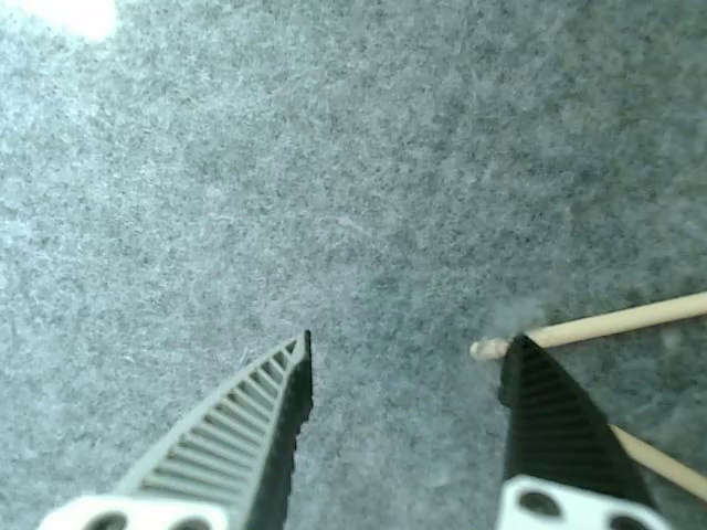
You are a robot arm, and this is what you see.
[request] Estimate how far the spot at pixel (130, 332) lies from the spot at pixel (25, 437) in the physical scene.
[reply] around 0.052 m
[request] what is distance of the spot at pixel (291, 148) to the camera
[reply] around 0.152 m
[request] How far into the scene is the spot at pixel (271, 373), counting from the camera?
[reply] around 0.114 m
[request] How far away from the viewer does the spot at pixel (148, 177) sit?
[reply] around 0.157 m
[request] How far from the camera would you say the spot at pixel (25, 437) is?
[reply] around 0.166 m
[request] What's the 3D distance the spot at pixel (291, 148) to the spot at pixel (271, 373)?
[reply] around 0.071 m
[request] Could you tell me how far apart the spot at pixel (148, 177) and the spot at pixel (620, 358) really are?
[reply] around 0.153 m
